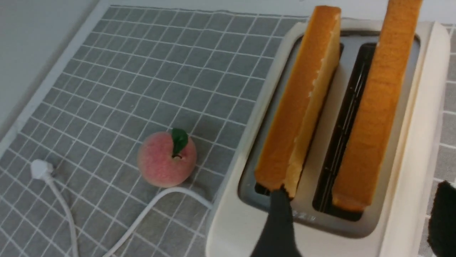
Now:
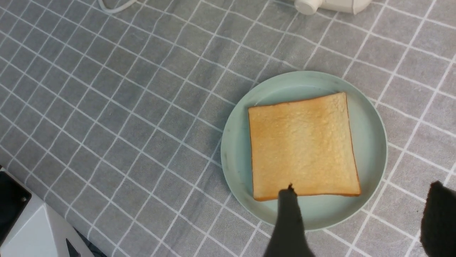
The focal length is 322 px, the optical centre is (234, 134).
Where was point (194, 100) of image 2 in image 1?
out of view
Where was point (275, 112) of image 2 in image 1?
out of view
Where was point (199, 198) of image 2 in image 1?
out of view
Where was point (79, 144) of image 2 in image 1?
out of view
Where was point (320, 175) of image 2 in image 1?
out of view
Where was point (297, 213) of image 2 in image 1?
on the gripper
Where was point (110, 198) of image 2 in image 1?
out of view
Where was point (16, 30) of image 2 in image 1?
out of view
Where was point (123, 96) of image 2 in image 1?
out of view
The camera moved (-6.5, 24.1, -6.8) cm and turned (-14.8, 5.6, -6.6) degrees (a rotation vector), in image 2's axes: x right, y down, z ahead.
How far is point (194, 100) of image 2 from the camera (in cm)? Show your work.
Match in image 1: out of view, so can't triangulate
Estimated depth: about 45.3 cm
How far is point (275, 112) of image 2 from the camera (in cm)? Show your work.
Match in image 1: out of view, so can't triangulate
Estimated depth: about 38.7 cm
